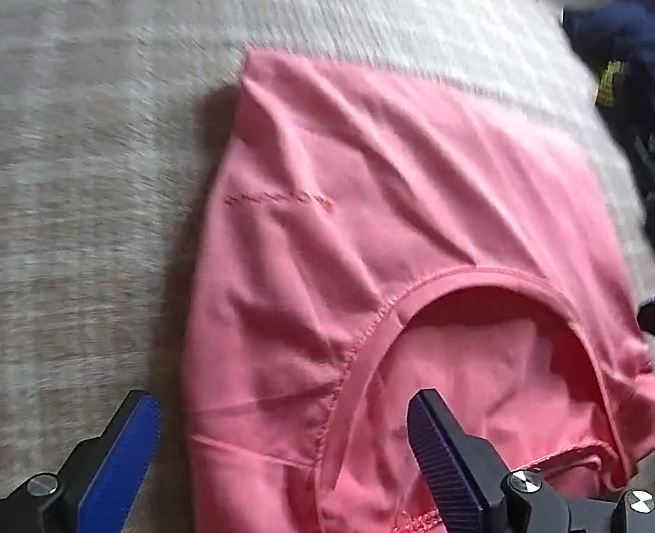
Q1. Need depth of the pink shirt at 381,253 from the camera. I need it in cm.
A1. 17.6

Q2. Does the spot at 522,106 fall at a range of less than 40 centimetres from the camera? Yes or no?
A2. yes

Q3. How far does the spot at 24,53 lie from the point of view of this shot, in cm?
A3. 16.0

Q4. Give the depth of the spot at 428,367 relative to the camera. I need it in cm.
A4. 17.2

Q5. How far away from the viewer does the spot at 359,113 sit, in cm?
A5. 19.6

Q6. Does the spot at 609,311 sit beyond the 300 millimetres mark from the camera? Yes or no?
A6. no

